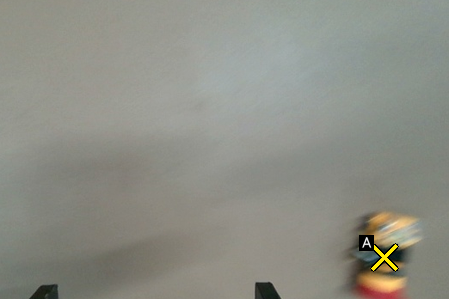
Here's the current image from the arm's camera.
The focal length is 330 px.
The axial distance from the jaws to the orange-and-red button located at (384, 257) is 11.4 cm.
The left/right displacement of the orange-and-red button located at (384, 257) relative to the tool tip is 18.7 cm right.
